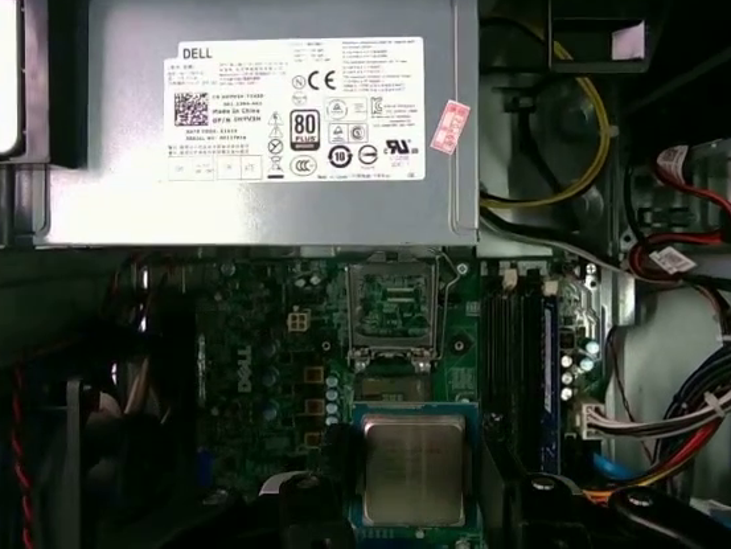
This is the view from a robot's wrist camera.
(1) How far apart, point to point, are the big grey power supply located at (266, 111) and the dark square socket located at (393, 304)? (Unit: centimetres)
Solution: Approximately 16.4 cm.
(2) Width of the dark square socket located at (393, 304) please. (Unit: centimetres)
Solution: Just about 4.7 cm.
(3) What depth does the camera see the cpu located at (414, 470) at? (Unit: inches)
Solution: 5.9 in from the camera.
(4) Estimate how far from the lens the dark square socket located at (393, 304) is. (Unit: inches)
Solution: Looks like 11.7 in.
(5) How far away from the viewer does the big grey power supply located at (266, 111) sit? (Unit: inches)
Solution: 6.1 in.
